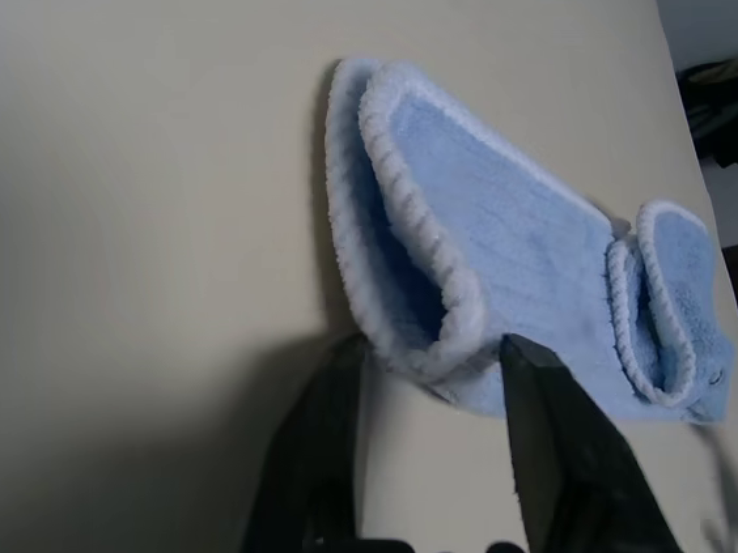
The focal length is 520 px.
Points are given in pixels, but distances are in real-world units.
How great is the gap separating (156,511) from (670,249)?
0.229m

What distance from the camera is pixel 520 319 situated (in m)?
0.150

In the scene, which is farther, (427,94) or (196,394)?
(427,94)

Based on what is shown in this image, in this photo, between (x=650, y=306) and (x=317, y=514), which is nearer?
(x=317, y=514)

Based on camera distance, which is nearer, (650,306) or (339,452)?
(339,452)

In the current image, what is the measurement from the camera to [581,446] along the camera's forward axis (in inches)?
2.87

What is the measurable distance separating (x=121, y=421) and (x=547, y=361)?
0.232ft

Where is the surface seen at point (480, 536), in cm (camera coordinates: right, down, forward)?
(2.9, 6.7, 12.9)

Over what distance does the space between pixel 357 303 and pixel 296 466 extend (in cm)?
4.2

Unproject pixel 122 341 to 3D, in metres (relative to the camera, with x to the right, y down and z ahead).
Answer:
(-0.037, 0.010, 0.078)

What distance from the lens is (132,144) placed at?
0.086 metres

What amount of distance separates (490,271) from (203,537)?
0.316 ft

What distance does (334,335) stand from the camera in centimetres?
11.0

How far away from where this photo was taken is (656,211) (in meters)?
0.223

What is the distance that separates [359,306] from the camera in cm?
10.7

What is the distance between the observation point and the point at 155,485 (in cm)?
7.8

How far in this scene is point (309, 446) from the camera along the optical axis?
7.4 centimetres
